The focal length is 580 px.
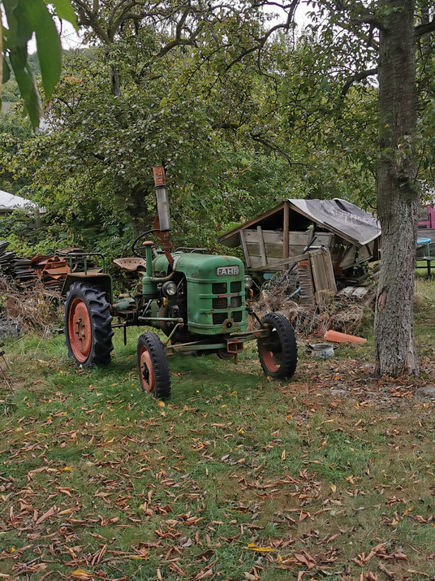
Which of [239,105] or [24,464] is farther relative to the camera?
[239,105]

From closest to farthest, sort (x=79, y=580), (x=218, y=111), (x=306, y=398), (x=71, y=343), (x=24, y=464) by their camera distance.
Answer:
1. (x=79, y=580)
2. (x=24, y=464)
3. (x=306, y=398)
4. (x=71, y=343)
5. (x=218, y=111)

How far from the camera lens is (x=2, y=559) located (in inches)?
117

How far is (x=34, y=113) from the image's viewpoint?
3.75 ft

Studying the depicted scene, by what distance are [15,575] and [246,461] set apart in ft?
5.77

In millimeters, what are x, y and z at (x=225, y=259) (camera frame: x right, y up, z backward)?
(74, 313, -5821)

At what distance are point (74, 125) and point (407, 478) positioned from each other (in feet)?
30.2

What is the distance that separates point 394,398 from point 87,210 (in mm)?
10163

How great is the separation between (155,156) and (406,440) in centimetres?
718

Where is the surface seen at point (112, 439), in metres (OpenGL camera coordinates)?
(-0.82, -1.14, -4.57)

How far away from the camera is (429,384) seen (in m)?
5.81

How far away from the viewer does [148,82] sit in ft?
37.1

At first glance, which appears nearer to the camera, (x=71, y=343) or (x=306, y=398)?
(x=306, y=398)

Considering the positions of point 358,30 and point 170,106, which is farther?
point 170,106

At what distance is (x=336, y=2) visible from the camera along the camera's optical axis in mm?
5645

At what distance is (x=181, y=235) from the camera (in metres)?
11.4

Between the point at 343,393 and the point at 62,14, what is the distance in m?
5.06

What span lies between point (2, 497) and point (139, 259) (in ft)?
14.2

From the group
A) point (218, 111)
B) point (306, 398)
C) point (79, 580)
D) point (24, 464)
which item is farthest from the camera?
point (218, 111)

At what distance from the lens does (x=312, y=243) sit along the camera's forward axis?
34.8 feet

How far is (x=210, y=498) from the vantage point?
3.61 metres

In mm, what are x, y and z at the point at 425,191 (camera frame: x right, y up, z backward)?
(2833, 1359, -8003)

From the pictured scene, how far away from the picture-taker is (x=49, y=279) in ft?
37.0
